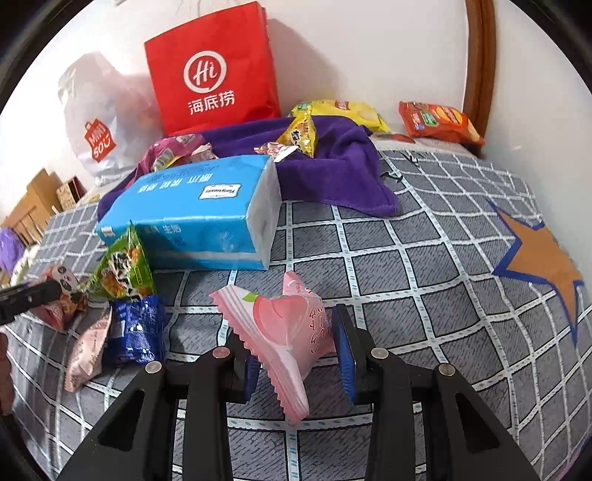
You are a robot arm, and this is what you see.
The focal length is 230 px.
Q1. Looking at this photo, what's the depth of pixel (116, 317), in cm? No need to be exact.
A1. ~12 cm

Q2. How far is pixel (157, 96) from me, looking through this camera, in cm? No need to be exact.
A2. ~30 cm

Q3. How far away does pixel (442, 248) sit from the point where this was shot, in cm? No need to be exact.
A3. ~16 cm

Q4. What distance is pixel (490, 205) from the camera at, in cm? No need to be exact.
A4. ~20 cm

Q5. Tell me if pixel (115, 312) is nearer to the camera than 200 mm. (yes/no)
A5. Yes

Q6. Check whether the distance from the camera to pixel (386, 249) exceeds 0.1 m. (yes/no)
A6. Yes

